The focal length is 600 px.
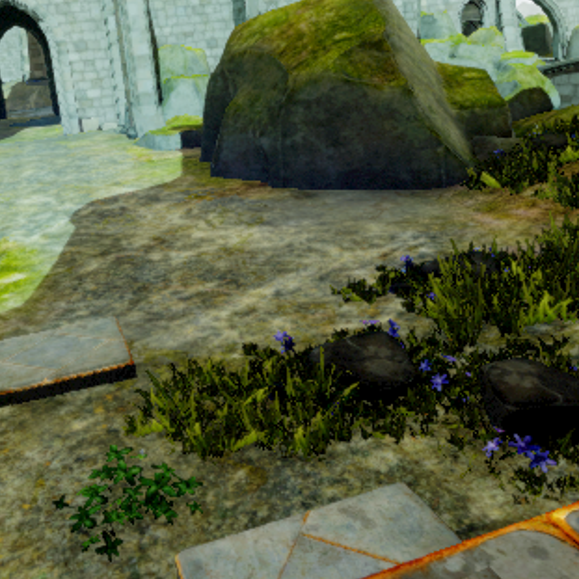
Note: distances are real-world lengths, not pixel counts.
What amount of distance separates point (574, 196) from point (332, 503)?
621 centimetres

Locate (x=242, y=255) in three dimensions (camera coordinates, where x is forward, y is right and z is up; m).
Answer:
(7.08, -0.57, 0.42)

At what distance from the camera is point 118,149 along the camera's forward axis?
15.3 m

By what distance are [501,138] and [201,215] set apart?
5403mm

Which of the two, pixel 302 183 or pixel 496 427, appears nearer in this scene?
pixel 496 427

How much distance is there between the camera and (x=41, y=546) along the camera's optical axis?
2.90 m

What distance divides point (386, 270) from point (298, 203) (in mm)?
3111

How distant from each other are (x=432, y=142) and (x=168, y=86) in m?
10.9

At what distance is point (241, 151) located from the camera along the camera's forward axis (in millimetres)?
10782

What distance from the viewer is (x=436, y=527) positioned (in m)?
2.74

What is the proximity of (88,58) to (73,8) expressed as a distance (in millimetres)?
1753

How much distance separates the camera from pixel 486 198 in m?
8.39

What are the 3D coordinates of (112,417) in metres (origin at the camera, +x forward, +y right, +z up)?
(3.83, -1.14, -0.80)

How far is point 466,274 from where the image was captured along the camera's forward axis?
5.01 metres

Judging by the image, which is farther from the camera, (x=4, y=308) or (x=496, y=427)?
(x=4, y=308)

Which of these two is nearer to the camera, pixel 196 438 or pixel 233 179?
pixel 196 438

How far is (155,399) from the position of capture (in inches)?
145

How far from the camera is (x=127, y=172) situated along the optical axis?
12.3m

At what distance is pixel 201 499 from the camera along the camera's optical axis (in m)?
3.17

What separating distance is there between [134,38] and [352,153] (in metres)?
9.72

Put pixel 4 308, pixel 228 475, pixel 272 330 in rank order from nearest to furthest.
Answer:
pixel 228 475 → pixel 272 330 → pixel 4 308

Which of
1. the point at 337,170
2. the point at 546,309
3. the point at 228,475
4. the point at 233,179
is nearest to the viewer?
the point at 228,475

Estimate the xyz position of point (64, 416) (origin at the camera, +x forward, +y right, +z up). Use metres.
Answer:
(3.85, -1.47, -0.80)
